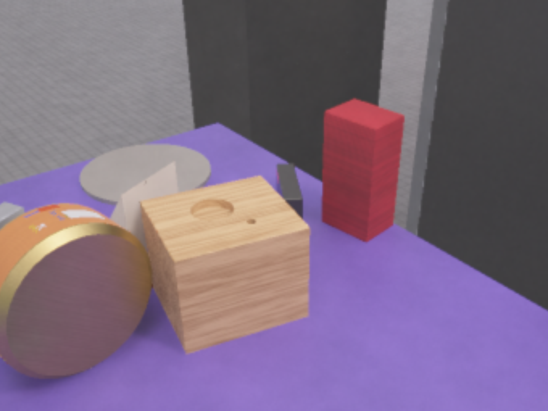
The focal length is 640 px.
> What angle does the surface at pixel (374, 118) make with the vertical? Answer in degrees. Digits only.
89
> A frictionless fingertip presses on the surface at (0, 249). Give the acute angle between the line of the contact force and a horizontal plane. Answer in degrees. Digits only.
57
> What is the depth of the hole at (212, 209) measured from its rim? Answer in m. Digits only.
0.005
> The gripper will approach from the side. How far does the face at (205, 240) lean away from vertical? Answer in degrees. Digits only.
90
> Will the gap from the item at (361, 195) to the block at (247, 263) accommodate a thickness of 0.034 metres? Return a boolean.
true
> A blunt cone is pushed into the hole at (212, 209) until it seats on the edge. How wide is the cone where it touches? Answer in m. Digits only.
0.024
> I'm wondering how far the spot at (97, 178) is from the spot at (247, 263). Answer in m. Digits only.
0.228
